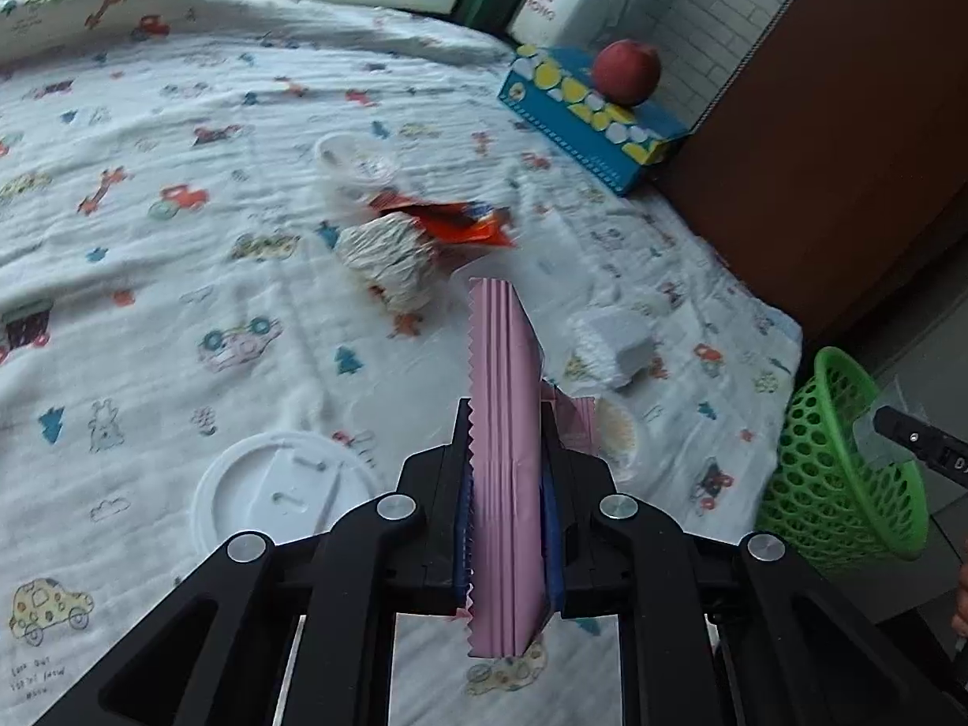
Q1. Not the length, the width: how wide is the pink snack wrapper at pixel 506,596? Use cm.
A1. 1.4

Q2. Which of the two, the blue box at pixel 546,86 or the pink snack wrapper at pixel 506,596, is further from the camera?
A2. blue box

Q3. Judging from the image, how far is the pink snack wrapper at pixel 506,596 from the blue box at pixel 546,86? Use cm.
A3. 58.7

